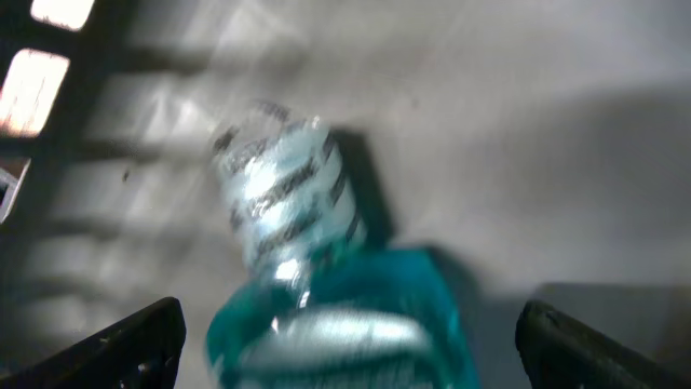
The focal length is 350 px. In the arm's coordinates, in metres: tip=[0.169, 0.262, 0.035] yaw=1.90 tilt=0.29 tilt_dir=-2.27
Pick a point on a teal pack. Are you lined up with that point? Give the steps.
Teal pack: at (416, 323)
Spot straight below the gripper: (344, 319)
Gap right in the image ≈ 0.018 m
Gap up in the image ≈ 0.007 m
Image right, in the arm's axes = (cos(yaw), sin(yaw)) = (cos(1.90), sin(1.90)) = (-0.323, 0.946)
Image up, in the arm's axes = (-sin(yaw), cos(yaw)) = (-0.946, -0.323)
Move = gap right × image right + gap up × image up = 0.018 × (-0.323, 0.946) + 0.007 × (-0.946, -0.323) = (-0.012, 0.015) m
New position = tip + move = (0.169, 0.262) + (-0.012, 0.015) = (0.157, 0.277) m
Length of the move = √((-0.012)² + 0.015²) = 0.019 m
Lined up (within 0.02 m)? 0.019 < 0.02, so yes
